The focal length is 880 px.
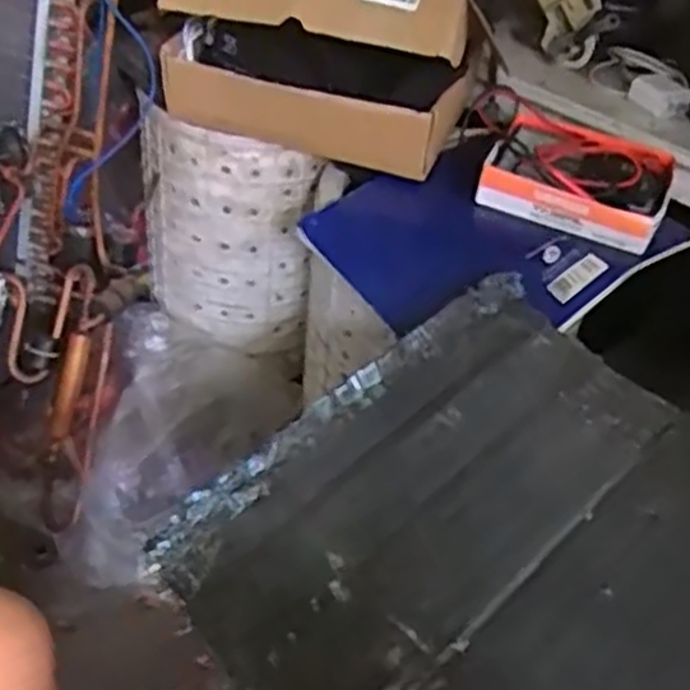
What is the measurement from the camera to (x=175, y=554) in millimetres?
567

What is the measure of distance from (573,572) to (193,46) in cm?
60.4

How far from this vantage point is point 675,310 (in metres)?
1.142

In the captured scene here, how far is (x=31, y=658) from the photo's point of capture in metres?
0.419

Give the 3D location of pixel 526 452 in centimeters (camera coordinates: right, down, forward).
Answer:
(12.7, 7.5, 62.7)

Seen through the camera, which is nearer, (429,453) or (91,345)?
(429,453)

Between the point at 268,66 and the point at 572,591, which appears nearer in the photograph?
the point at 572,591

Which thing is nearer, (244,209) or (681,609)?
(681,609)

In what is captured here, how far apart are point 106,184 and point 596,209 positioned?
66.0cm

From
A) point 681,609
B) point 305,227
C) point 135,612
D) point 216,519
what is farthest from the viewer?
point 135,612

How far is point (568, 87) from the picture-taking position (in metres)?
0.967

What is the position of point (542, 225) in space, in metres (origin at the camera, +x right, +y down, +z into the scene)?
(0.180, -0.109, 0.804)

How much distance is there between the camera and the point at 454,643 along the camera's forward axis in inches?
20.90

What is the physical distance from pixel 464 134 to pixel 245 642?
566 millimetres

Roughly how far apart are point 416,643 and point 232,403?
46.2cm

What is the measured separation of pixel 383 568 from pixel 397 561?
1.0cm

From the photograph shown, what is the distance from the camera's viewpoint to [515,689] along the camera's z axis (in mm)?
500

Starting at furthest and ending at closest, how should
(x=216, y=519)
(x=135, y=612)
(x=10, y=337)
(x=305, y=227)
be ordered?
(x=10, y=337)
(x=135, y=612)
(x=305, y=227)
(x=216, y=519)

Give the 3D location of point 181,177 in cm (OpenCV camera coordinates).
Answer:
(-17.4, -17.8, 92.8)

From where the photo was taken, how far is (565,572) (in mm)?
554

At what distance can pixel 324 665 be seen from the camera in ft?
1.712

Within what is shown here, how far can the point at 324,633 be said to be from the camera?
53.5cm

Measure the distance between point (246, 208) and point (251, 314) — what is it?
5.75 inches
